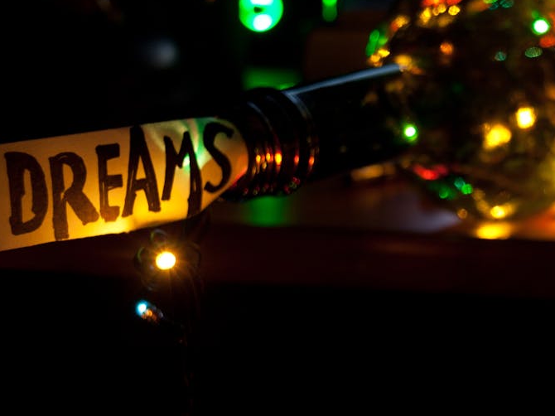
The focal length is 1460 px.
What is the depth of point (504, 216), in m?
0.45
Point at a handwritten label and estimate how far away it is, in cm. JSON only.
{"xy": [105, 181], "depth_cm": 33.1}
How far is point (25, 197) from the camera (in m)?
0.32
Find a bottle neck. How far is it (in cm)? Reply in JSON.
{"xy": [316, 131], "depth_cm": 37.4}
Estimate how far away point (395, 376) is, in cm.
44.3
